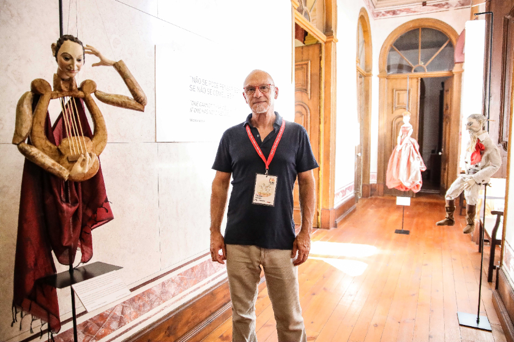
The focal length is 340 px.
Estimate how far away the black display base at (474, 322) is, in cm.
250.6
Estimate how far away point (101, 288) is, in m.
1.135
